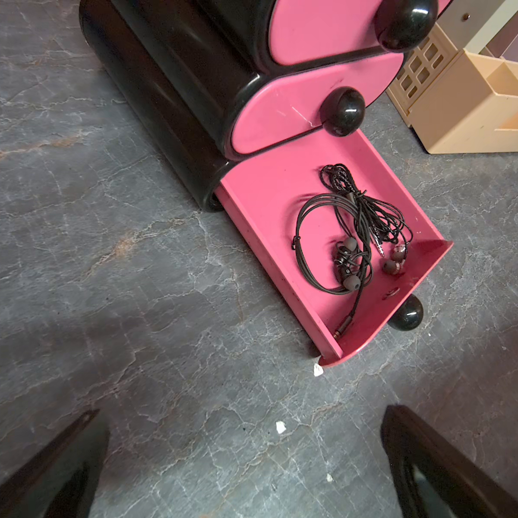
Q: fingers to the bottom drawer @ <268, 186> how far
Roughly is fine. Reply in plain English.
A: I estimate 8 inches.
